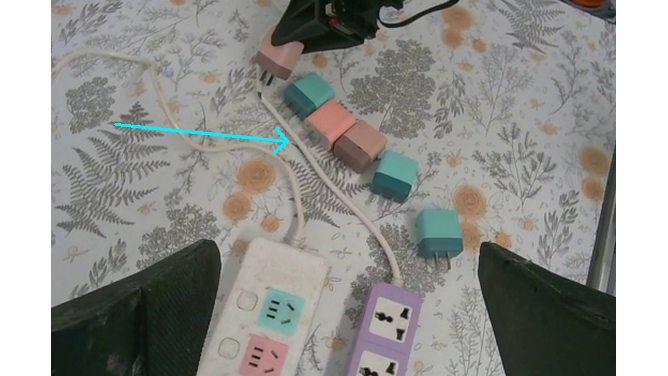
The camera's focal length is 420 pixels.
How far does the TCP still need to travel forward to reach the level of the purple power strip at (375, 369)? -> about 39 mm
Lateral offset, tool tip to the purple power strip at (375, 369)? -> 25 mm right
